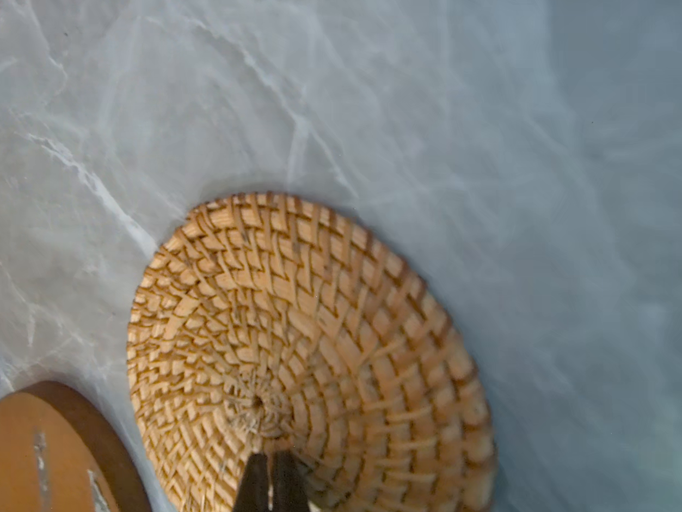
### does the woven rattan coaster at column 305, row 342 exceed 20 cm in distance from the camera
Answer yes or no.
No.

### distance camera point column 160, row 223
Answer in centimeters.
10.9 cm.

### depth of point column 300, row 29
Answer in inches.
3.4 in.

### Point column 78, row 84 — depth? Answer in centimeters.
11.6 cm.

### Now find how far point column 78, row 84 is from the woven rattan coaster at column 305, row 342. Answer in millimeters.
116 mm.

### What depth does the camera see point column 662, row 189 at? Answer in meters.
0.070 m.

